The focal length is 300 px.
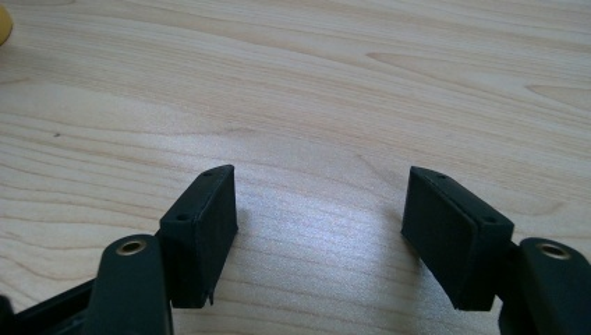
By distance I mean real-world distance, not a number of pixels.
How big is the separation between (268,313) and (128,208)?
6.3 cm

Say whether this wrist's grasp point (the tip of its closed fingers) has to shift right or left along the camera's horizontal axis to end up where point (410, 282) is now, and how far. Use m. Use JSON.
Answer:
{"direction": "right", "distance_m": 0.028}

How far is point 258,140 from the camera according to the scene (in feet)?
0.413

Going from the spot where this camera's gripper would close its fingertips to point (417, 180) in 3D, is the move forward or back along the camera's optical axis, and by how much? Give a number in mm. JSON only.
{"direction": "back", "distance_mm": 27}

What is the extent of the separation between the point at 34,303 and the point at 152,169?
0.054 metres

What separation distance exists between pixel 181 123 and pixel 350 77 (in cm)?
8.0

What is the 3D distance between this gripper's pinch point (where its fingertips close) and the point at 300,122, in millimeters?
33

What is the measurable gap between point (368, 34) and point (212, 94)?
0.291 ft

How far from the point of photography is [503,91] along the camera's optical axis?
0.463ft

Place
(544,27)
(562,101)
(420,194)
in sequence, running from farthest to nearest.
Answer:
(544,27)
(562,101)
(420,194)

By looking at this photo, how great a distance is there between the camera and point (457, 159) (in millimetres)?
121

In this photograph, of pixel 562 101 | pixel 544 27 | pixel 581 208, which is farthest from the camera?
pixel 544 27

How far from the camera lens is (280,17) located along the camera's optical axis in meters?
0.169

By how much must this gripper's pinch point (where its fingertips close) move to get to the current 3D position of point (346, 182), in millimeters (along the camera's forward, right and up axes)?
(4, 11, 1)

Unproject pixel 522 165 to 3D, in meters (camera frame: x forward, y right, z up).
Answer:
(0.120, 0.091, 0.001)

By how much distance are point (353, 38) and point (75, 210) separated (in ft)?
0.484

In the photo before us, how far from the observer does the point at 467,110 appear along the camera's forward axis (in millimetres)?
135

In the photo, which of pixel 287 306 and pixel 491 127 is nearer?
pixel 287 306

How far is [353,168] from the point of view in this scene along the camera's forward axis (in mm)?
119

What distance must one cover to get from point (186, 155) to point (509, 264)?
10.9cm

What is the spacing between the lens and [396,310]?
0.093m

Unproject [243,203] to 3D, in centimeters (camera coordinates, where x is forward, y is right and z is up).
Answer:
(11.1, -1.9, -1.3)

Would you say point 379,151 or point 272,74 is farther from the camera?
point 272,74

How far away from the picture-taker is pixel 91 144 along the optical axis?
0.125 meters

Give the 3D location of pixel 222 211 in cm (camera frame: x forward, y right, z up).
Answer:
(7.9, -1.9, -1.1)

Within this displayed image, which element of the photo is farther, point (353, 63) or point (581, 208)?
point (353, 63)

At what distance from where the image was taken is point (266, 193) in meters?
0.113
